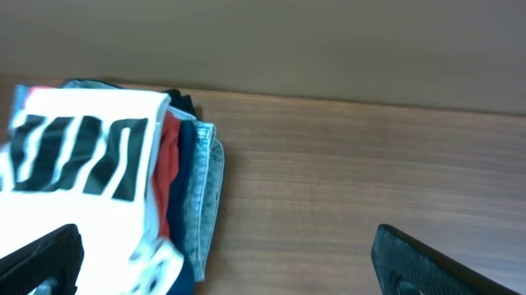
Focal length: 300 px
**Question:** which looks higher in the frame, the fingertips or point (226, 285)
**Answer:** The fingertips.

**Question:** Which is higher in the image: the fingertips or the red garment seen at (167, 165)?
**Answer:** The red garment seen at (167, 165).

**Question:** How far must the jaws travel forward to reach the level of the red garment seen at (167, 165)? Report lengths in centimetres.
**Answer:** About 19.6 centimeters.

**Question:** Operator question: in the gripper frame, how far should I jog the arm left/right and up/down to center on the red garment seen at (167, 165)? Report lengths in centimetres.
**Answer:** Left by 6.5 centimeters, down by 9.7 centimeters.

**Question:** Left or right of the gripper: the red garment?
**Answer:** Left.

